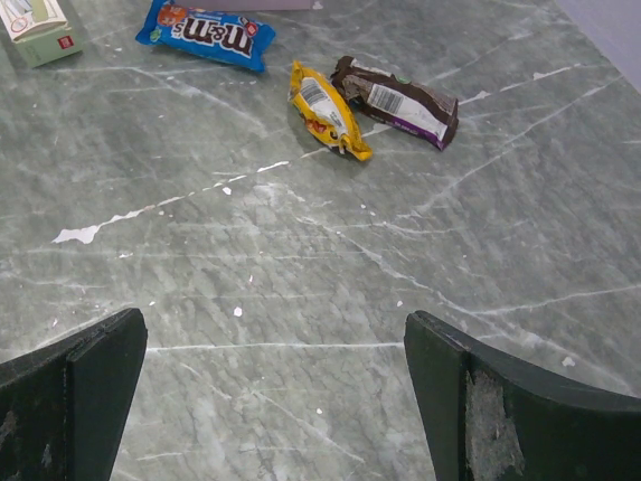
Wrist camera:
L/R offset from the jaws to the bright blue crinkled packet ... left 68 mm
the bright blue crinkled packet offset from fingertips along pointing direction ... 362 mm
